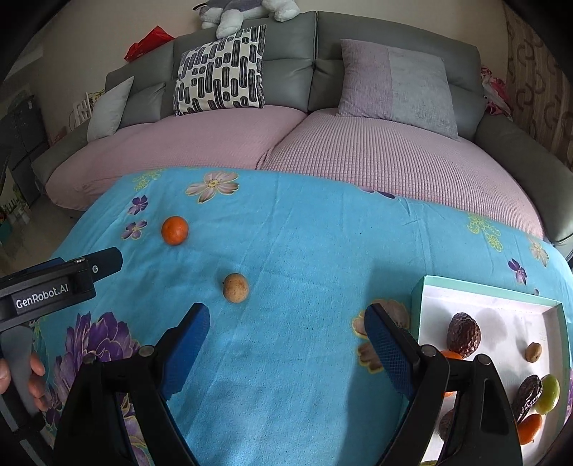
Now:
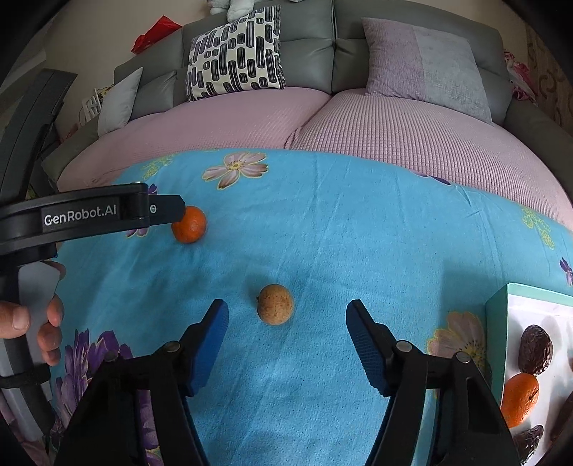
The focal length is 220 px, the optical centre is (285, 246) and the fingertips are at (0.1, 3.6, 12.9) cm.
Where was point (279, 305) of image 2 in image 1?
[237, 286]
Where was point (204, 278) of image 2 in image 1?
[185, 270]
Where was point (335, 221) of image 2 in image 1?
[286, 229]
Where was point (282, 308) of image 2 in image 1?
[239, 289]
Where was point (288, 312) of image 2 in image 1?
[244, 292]
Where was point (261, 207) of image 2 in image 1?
[230, 218]
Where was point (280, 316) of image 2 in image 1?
[238, 295]
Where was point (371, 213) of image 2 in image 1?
[315, 223]
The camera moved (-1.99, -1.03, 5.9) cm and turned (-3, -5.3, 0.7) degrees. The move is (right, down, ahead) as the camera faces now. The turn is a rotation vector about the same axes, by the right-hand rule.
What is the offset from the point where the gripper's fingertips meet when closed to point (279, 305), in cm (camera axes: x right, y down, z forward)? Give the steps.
Same point in image 1: (237, 286)
Lens distortion: small
Without the rotation = (237, 286) rotated by (3, 5.3, -0.7) degrees = (259, 274)
Shift in y = 274 - 305 = -31 px
Pixels from centre = 274 - 246 = 28 px
Depth = (focal length * move down - pixels from centre * move ahead) / shift = (220 * (-1.03) - 28 * 5.9) / (-31) = (-226.6 - 165.2) / (-31) = -391.8 / (-31) = 12.6 cm
Right of the camera = (x - centre x) * depth / focal length = (279 - 285) * 12.6 / 220 = -0.3 cm
Down from the camera = (y - centre y) * depth / focal length = (305 - 246) * 12.6 / 220 = 3.4 cm
From the fingertips = (right, down, depth) - fingertips = (-0.3, 3.4, 12.6) - (0.1, 3.6, 12.9) = (-0.4, -0.2, -0.3) cm
Is that point where the fingertips would close? yes
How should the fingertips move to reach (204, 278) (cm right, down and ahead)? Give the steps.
Same point in image 1: (185, 270)
Lens distortion: small
Without the rotation = (185, 270) rotated by (3, 5.3, -0.7) degrees = (209, 259)
Shift in y = 259 - 278 = -19 px
Pixels from centre = 259 - 246 = 13 px
Depth = (focal length * move down - pixels from centre * move ahead) / shift = (220 * (-1.03) - 13 * 5.9) / (-19) = (-226.6 - 76.7) / (-19) = -303.3 / (-19) = 16.0 cm
Right of the camera ~ -6.2 cm
Down from the camera ~ 2.4 cm
From the fingertips = (right, down, depth) - fingertips = (-6.2, 2.4, 16.0) - (0.1, 3.6, 12.9) = (-6.3, -1.2, 3.1) cm
Is that point where the fingertips would close? no
